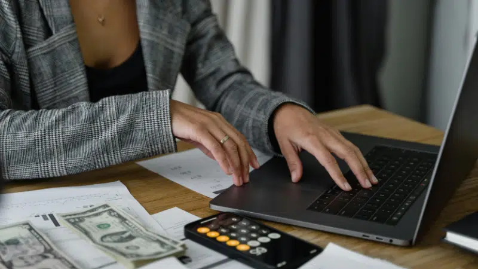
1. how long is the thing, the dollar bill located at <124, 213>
14.4 cm.
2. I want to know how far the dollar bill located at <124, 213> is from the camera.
97.9 cm.
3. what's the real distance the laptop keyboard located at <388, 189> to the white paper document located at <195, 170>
26.9 cm.
